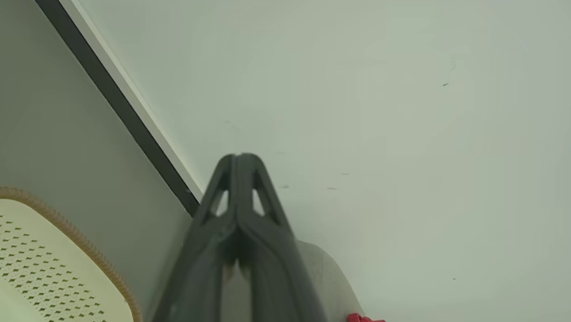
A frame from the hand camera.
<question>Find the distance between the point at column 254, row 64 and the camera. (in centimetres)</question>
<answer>I'd say 65 centimetres.</answer>
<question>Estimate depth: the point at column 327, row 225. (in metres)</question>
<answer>0.89 metres or so.</answer>
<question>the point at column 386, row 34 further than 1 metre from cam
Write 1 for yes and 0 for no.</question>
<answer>0</answer>
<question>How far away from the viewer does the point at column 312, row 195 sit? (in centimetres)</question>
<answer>Depth: 83 centimetres.</answer>
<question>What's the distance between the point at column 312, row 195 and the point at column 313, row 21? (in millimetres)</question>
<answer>I'd say 373 millimetres.</answer>
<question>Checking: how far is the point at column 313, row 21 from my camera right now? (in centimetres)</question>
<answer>I'd say 60 centimetres.</answer>
